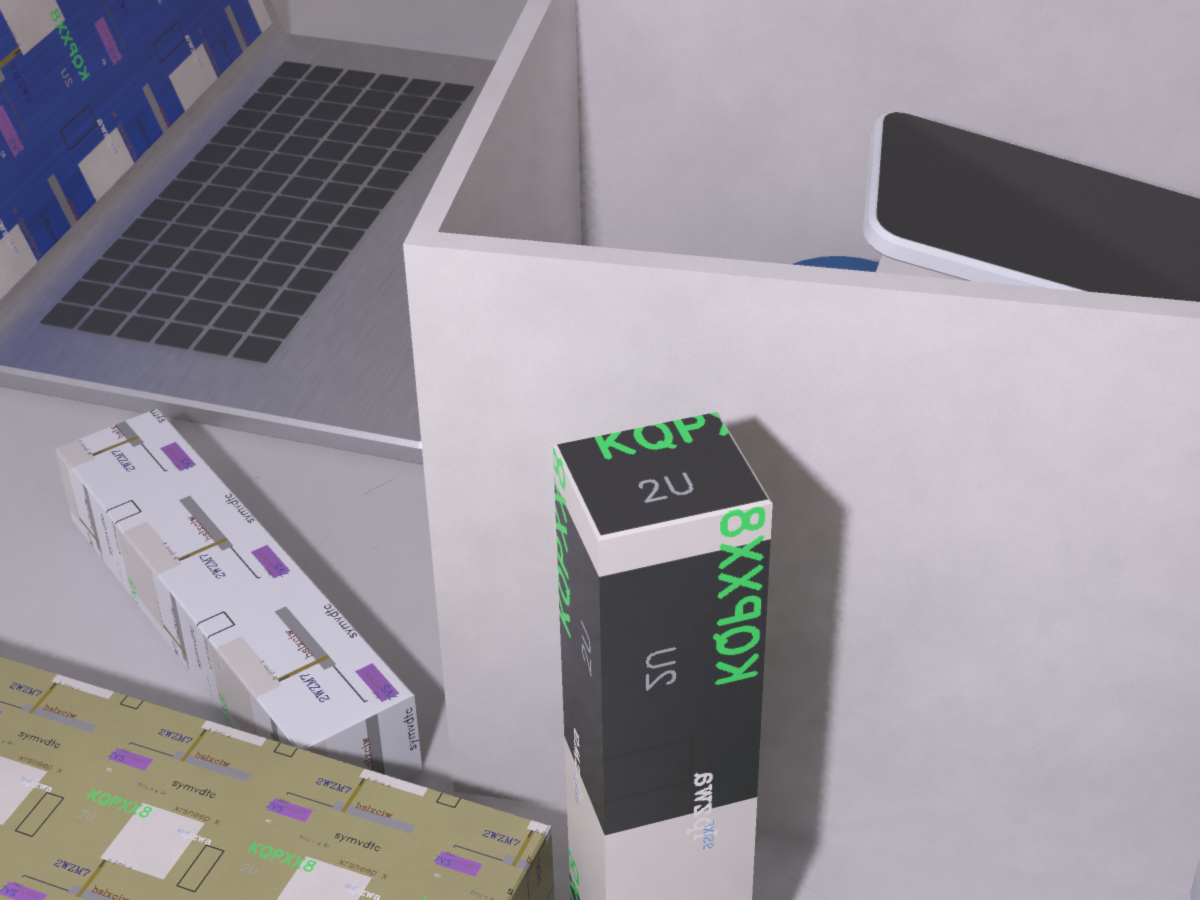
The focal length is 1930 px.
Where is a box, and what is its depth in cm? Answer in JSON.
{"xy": [235, 600], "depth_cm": 68.0}
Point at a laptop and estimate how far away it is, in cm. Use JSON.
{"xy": [217, 215], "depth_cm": 93.6}
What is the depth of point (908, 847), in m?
0.632
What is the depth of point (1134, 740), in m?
0.583
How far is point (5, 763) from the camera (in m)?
0.600
